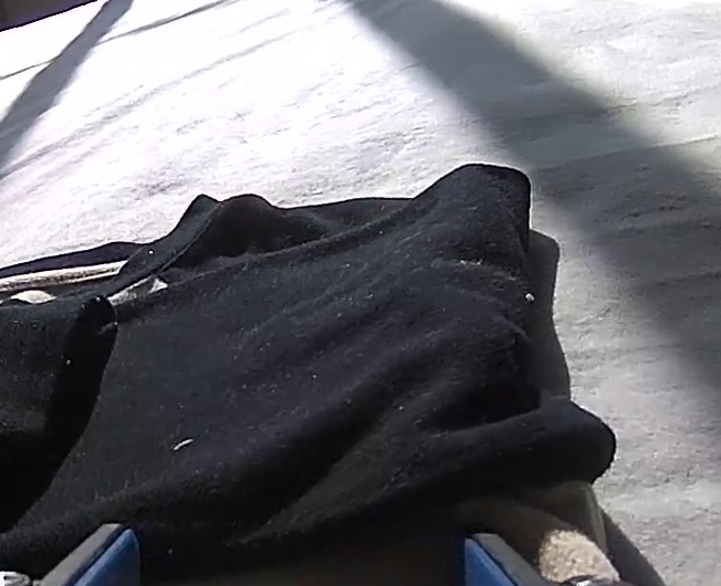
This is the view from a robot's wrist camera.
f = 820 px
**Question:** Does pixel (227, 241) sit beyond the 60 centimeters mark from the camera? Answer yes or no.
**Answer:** No

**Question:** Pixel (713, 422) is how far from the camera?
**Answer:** Roughly 17.6 centimeters.

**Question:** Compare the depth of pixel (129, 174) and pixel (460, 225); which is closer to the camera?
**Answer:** Closer: pixel (460, 225)

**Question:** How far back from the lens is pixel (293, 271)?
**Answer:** The camera is 26.1 centimeters from pixel (293, 271).

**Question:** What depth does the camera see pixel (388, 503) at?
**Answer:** It's 15.7 centimeters away.

